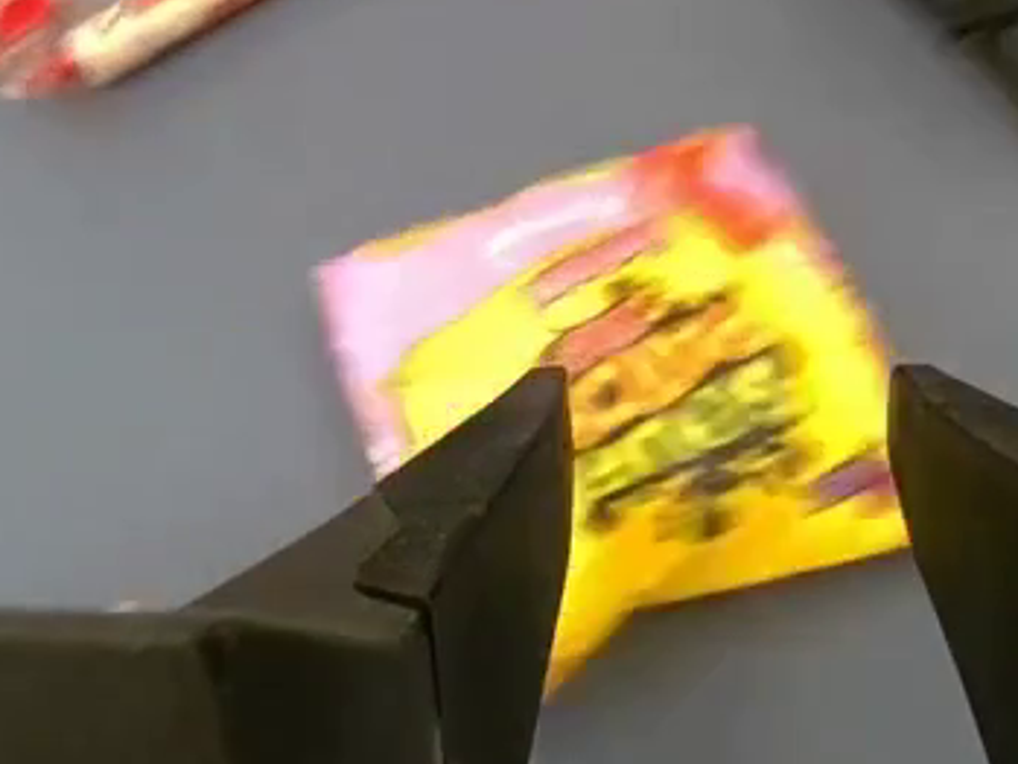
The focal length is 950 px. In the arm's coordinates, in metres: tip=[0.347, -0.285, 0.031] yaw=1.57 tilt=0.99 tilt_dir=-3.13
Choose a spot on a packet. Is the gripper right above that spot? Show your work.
Packet: at (643, 275)
Going straight down, the gripper lands at: (720, 486)
Gap right in the picture ≈ -0.010 m
Gap up in the picture ≈ 0.033 m
Picture right, in the arm's axes = (cos(yaw), sin(yaw)) = (cos(1.57), sin(1.57)) = (0.001, 1.000)
Picture up, in the arm's axes = (-sin(yaw), cos(yaw)) = (-1.000, 0.001)
Move = gap right × picture right + gap up × picture up = -0.010 × (0.001, 1.000) + 0.033 × (-1.000, 0.001) = (-0.033, -0.010) m
Target = tip + move = (0.347, -0.285) + (-0.033, -0.010) = (0.314, -0.295) m
Distance to move = √((-0.033)² + (-0.010)²) = 0.034 m
Lined up (within 0.02 m)? 0.034 ≥ 0.02, so no
